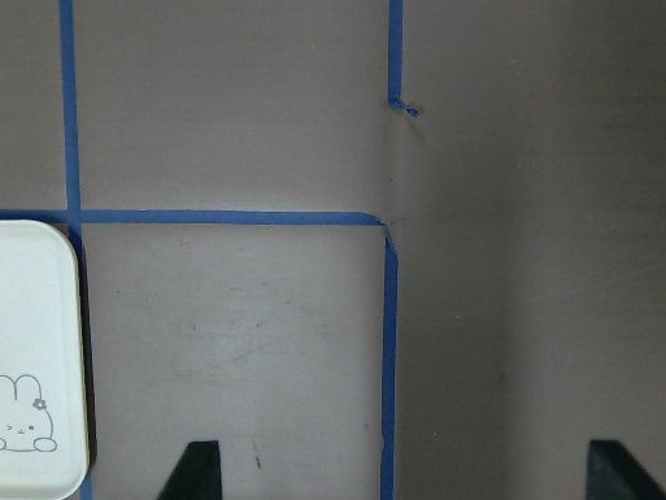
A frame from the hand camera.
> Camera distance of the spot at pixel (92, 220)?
468 mm
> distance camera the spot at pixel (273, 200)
457 mm
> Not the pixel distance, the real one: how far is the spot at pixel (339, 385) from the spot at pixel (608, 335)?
211 mm
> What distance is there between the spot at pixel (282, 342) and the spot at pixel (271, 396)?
45 mm
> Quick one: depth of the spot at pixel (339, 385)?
474 mm
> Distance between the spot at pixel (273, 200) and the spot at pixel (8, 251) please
207 mm
